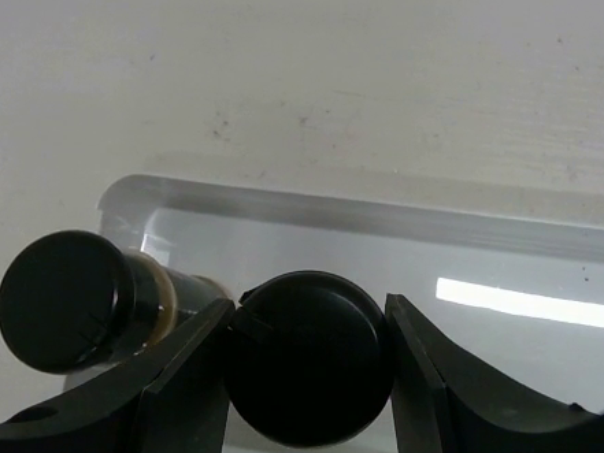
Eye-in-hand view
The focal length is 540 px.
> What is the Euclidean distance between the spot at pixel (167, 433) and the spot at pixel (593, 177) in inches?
8.7 in
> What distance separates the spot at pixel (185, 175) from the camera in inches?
10.8 in
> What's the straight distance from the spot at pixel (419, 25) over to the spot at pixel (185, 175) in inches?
5.5 in
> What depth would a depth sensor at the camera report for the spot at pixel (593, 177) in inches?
9.3 in
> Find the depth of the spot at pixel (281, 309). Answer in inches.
4.9 in
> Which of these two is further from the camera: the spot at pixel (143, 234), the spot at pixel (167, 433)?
The spot at pixel (143, 234)
